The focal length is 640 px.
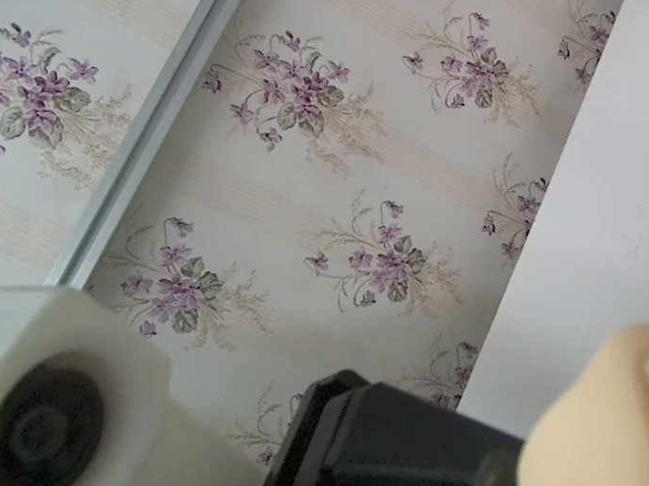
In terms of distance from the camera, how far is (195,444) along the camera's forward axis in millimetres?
158

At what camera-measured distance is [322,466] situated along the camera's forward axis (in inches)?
6.22

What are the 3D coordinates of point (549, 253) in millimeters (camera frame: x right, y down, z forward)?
(228, 13, 627)

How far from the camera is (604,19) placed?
0.743 m

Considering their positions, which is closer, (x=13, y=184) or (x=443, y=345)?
(x=13, y=184)

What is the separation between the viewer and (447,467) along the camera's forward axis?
0.459ft

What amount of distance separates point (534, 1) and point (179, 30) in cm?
39.9

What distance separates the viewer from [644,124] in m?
0.549

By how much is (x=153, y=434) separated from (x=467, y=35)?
0.669 m

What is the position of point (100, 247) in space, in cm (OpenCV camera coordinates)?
(-18.7, -0.3, 66.9)

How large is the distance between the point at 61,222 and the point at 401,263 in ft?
1.065

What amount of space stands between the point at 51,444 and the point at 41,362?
1.2 cm

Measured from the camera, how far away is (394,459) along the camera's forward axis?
14.9cm

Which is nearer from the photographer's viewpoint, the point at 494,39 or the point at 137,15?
the point at 137,15

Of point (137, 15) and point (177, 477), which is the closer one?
point (177, 477)

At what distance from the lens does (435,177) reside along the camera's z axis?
2.426 ft

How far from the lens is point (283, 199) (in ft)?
2.351

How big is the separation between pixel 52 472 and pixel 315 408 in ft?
0.246

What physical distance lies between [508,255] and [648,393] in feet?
2.377

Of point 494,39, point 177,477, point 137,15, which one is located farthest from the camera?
point 494,39

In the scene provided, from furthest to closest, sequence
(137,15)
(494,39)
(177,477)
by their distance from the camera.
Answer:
(494,39) → (137,15) → (177,477)

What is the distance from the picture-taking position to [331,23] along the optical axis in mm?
696

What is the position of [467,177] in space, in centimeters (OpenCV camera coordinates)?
(17.0, -7.1, 74.6)
